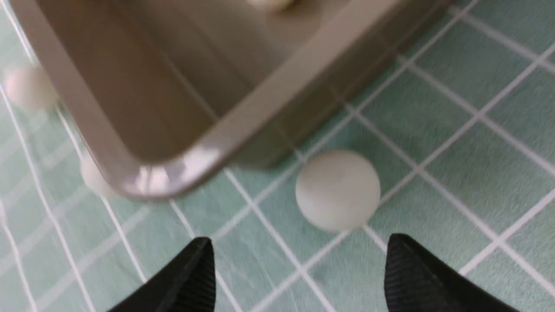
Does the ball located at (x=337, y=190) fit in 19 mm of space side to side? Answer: no
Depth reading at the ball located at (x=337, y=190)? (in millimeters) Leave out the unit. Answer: 187
